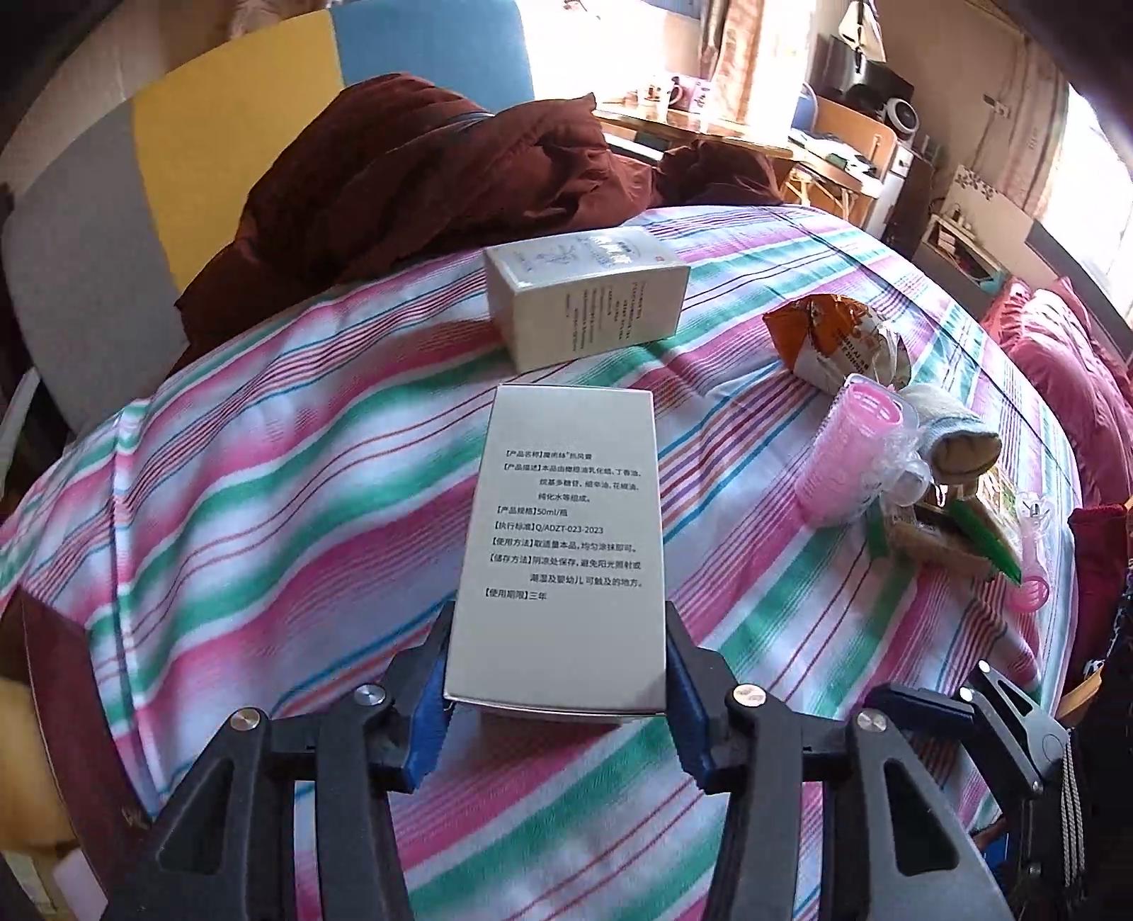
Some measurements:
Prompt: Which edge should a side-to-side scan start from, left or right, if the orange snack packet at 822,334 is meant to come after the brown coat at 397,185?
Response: left

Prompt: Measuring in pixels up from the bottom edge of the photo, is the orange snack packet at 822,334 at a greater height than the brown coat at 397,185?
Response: no

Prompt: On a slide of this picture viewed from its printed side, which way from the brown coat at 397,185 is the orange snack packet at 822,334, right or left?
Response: right

